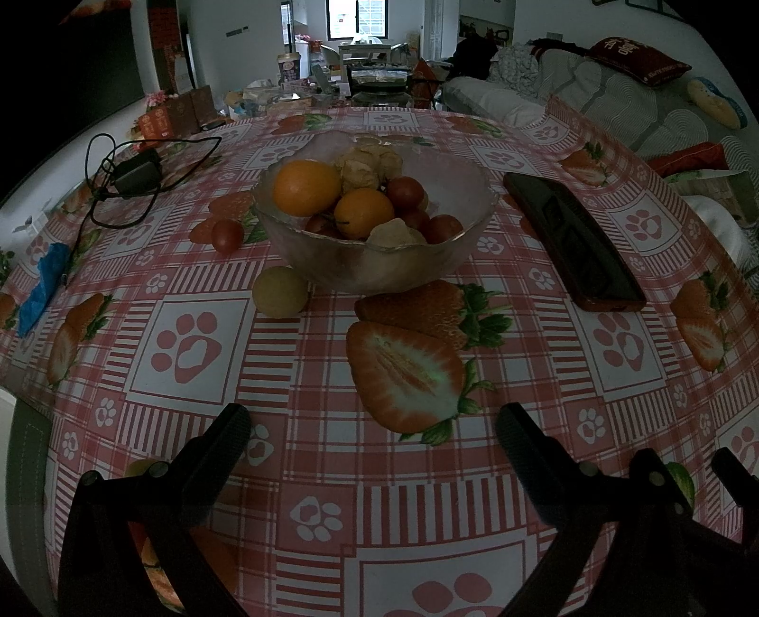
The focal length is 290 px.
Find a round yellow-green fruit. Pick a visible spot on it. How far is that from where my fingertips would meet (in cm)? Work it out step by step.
Where the fingertips would meet: pixel (371, 400), depth ≈ 13.1 cm
Round yellow-green fruit: pixel (280, 292), depth ≈ 12.4 cm
Forward = object depth − fingertip depth = 12.4 − 13.1 = -0.7 cm
Right of the fingertips ≈ -4.0 cm
Down from the fingertips ≈ -4.9 cm
Straight-line distance = √(forward² + right² + down²) = √((-0.7)² + (-4.0)² + (-4.9)²) = 6.4 cm
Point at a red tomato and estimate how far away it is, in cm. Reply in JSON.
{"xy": [227, 234], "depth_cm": 15.8}
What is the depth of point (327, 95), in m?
0.616
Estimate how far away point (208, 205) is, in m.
0.208
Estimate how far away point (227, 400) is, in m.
0.113
